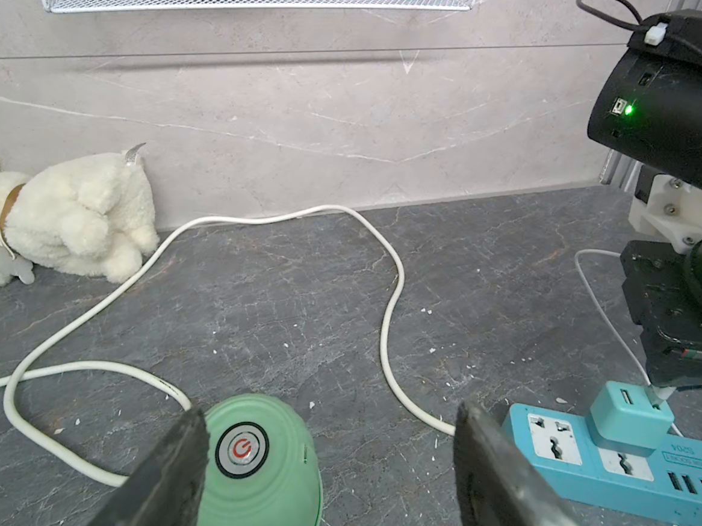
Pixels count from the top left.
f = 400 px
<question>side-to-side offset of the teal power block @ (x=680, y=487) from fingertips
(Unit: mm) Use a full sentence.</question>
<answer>The left/right displacement of the teal power block @ (x=680, y=487) relative to the tool tip is 258 mm to the right.</answer>
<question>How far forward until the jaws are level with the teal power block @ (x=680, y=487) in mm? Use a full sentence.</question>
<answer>The teal power block @ (x=680, y=487) lies ahead of the gripper tips, along the gripper axis, by 116 mm.</answer>
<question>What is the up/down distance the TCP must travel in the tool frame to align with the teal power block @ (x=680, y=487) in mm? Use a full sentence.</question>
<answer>Aligning the fingers with the teal power block @ (x=680, y=487), as seen in the wrist camera, takes a vertical move of 224 mm down.</answer>
